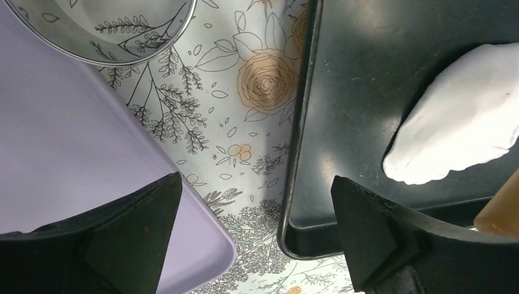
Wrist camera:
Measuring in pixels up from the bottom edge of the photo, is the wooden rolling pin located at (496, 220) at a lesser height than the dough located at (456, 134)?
yes
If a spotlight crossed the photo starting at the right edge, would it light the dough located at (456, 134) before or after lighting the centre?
before
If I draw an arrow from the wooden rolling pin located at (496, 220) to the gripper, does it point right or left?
left
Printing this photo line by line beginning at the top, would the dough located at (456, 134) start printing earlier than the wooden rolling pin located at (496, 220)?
yes
